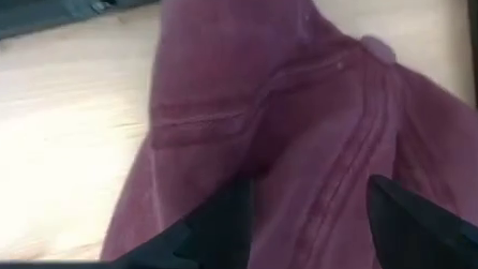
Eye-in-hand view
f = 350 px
In the hand cam, gripper up or down to aim squarely at the maroon hat located at (305, 125)?
a) up
b) down
=> a
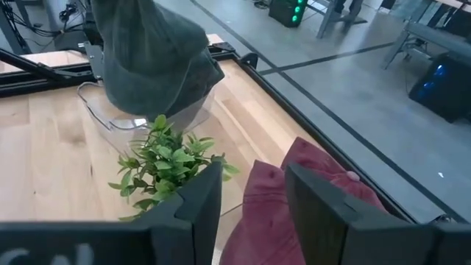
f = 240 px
In the hand cam, gripper up or down to aim squarely at the maroon hats located at (265, 213)?
a) up
b) down
=> b
